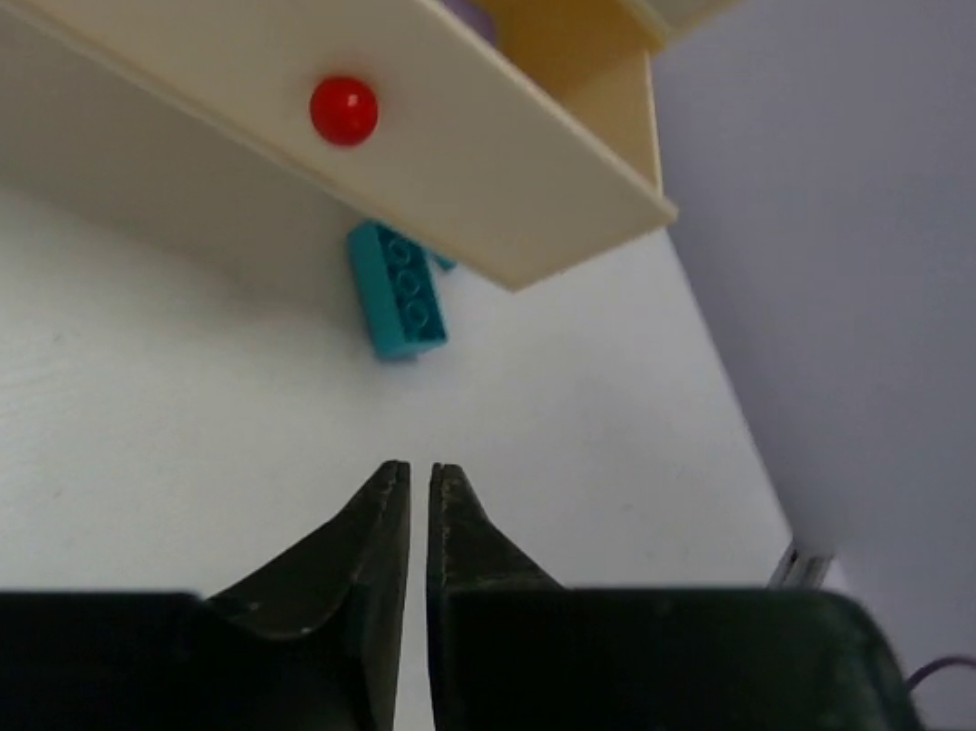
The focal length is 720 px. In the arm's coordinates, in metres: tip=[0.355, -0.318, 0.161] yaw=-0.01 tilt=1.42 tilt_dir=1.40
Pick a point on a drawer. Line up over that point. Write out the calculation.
Drawer: pixel (514, 160)
Where the gripper would land: (125, 579)
Offset right in the image ~ 0.031 m
Offset up in the image ~ 0.109 m
Image right, in the arm's axes = (cos(yaw), sin(yaw)) = (cos(-0.01), sin(-0.01)) = (1.000, -0.010)
Image up, in the arm's axes = (-sin(yaw), cos(yaw)) = (0.010, 1.000)
Move = offset right * image right + offset up * image up = 0.031 * (1.000, -0.010) + 0.109 * (0.010, 1.000) = (0.032, 0.109) m
Goal = tip + move = (0.355, -0.318) + (0.032, 0.109) = (0.387, -0.209) m
Distance to move = sqrt(0.032**2 + 0.109**2) = 0.114 m
Lined up already (within 0.02 m)? 0.114 >= 0.02, so no
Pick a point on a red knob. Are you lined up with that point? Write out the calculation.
Red knob: pixel (343, 102)
Where the gripper would land: (125, 579)
Offset right in the image ~ -0.022 m, ignoring height (the point only appears right of the landing spot because of the viewpoint)
Offset up in the image ~ 0.104 m
Image right, in the arm's axes = (cos(yaw), sin(yaw)) = (cos(-0.01), sin(-0.01)) = (1.000, -0.010)
Image up, in the arm's axes = (-sin(yaw), cos(yaw)) = (0.010, 1.000)
Move = offset right * image right + offset up * image up = -0.022 * (1.000, -0.010) + 0.104 * (0.010, 1.000) = (-0.021, 0.104) m
Goal = tip + move = (0.355, -0.318) + (-0.021, 0.104) = (0.334, -0.214) m
Distance to move = sqrt((-0.021)**2 + 0.104**2) = 0.106 m
Lined up (within 0.02 m)? 0.106 >= 0.02, so no
